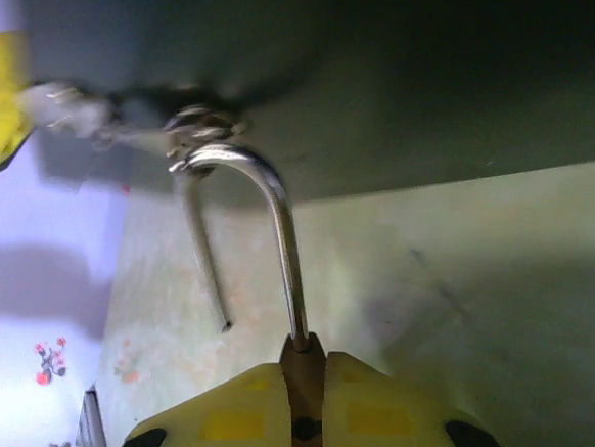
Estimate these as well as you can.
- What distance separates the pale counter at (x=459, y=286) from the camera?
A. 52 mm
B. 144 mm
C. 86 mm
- C. 86 mm
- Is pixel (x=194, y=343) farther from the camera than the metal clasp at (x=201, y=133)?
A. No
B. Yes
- B. Yes
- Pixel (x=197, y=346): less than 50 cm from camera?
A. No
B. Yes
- B. Yes
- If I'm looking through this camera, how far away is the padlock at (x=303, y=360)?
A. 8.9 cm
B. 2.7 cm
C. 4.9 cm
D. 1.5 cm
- A. 8.9 cm
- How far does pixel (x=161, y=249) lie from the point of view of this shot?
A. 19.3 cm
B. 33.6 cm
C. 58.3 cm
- B. 33.6 cm
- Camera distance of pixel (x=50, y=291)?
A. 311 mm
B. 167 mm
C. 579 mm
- C. 579 mm
